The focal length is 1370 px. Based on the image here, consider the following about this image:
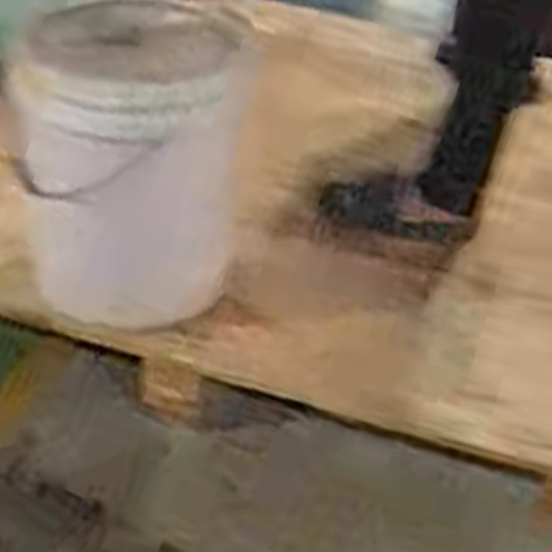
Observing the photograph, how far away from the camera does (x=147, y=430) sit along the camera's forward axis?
1868 millimetres

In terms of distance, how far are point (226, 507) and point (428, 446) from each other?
273 millimetres

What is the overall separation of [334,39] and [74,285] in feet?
2.662

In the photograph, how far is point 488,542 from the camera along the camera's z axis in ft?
5.731

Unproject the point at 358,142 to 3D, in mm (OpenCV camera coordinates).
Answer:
(146, -235, 2402)

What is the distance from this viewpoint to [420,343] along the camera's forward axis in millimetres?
1898

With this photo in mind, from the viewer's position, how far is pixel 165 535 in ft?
5.644

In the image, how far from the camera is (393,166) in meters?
2.318

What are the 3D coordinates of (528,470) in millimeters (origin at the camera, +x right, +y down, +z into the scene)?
(318, 245, 1744)

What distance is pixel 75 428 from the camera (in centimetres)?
186.8

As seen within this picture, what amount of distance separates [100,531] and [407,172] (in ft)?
2.825

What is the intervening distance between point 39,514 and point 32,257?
359mm

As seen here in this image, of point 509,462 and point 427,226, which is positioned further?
point 427,226

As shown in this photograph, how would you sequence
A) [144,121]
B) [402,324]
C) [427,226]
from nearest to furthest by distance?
1. [144,121]
2. [402,324]
3. [427,226]

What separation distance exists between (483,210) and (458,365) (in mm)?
392

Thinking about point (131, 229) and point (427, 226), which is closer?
point (131, 229)

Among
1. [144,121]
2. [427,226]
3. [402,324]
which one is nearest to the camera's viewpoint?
[144,121]

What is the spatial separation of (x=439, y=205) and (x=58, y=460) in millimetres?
741

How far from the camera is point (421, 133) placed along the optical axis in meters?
2.370

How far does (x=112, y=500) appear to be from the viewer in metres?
1.786

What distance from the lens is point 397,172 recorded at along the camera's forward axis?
89.87 inches

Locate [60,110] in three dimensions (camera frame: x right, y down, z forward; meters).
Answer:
(-0.281, -0.215, 1.778)
